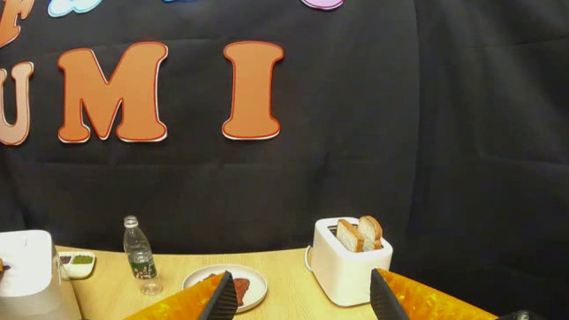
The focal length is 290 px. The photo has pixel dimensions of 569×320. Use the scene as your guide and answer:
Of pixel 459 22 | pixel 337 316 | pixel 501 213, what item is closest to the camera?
pixel 337 316

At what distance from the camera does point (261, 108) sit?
773mm

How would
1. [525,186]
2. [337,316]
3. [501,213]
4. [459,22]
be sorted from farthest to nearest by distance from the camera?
[459,22], [501,213], [525,186], [337,316]

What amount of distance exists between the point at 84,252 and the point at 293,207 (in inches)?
27.93

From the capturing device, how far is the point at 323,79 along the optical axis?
31.14 inches

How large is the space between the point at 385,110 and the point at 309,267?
0.574 m

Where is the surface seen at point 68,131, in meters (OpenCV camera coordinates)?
(-0.648, -0.088, 0.661)

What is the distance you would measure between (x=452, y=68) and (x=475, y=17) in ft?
0.718

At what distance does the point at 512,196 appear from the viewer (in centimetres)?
56.4

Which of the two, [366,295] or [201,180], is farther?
[201,180]

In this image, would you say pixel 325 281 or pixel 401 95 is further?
pixel 401 95

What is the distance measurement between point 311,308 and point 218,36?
798mm

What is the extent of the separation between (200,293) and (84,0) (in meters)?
0.978

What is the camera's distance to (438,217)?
0.795 metres

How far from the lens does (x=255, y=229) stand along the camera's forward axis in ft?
2.754

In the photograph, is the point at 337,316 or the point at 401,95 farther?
the point at 401,95

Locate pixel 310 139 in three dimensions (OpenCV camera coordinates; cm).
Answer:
(7.6, -6.8, 82.1)

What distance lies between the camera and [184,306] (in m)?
0.105

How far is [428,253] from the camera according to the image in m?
0.814

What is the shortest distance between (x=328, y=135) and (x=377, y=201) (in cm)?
30.6

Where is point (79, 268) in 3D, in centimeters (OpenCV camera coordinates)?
(-58.9, 35.7, 59.5)

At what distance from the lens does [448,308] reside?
88 mm

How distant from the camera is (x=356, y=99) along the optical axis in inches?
32.25
